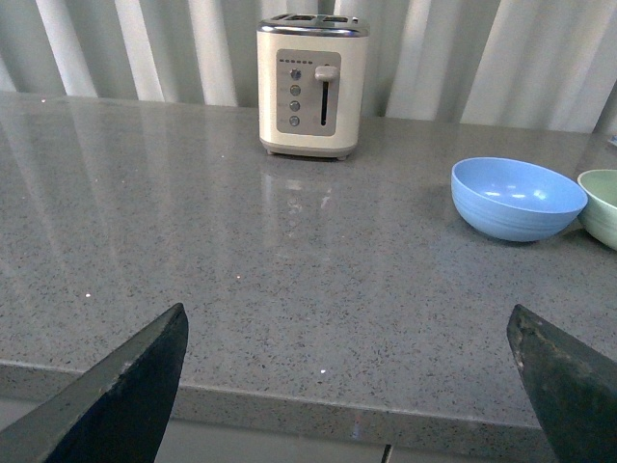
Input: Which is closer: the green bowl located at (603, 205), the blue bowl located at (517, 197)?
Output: green bowl
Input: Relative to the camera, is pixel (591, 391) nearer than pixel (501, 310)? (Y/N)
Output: Y
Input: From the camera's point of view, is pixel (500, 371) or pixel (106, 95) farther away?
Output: pixel (106, 95)
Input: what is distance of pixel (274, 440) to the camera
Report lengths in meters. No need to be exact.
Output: 0.26
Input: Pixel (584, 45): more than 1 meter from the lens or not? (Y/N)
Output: N
